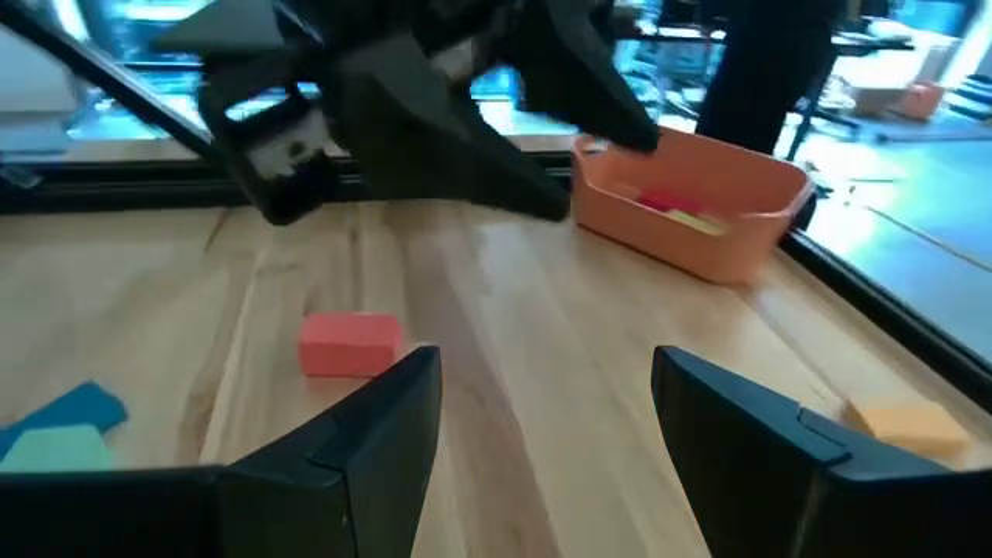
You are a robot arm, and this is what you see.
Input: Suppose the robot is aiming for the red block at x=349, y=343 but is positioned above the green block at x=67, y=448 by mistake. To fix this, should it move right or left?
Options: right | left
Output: right
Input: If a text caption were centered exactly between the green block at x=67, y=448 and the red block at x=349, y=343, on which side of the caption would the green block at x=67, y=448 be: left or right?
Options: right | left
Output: left
